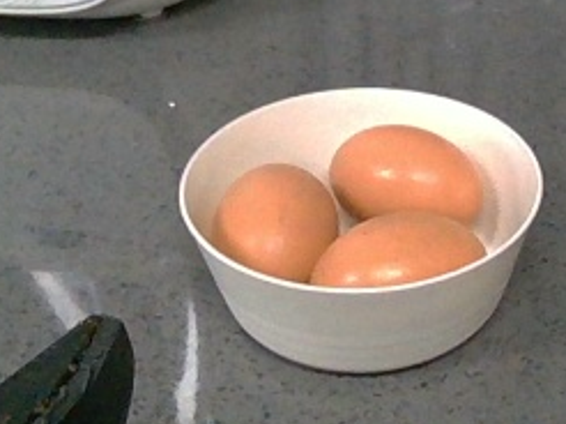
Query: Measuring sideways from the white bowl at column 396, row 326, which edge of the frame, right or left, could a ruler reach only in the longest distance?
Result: Left.
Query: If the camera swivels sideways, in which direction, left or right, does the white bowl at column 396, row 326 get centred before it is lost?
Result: Right.
